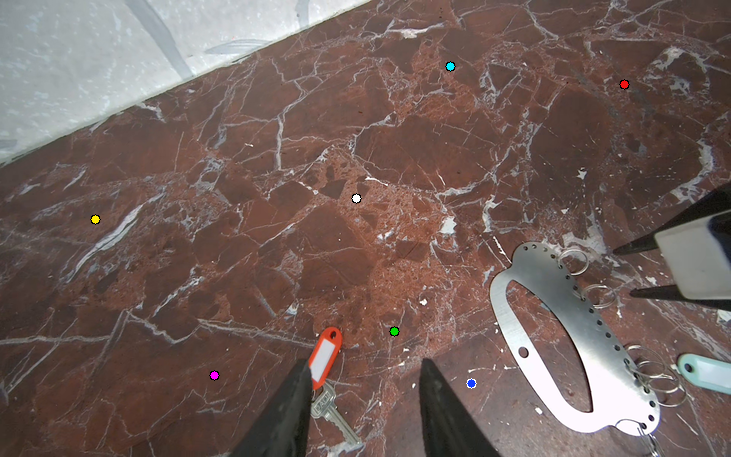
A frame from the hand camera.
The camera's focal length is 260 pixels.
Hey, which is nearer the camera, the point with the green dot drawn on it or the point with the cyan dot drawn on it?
The point with the green dot drawn on it
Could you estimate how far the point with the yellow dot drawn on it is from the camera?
29.9cm
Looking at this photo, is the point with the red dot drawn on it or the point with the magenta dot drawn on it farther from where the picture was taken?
The point with the red dot drawn on it
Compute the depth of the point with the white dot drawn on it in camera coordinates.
28.4cm
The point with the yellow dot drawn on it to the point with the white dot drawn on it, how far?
30.8cm
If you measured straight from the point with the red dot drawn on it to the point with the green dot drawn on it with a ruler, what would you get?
40.2cm
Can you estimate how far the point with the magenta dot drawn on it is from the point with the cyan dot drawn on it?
43.2cm
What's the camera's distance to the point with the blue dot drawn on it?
21.2cm
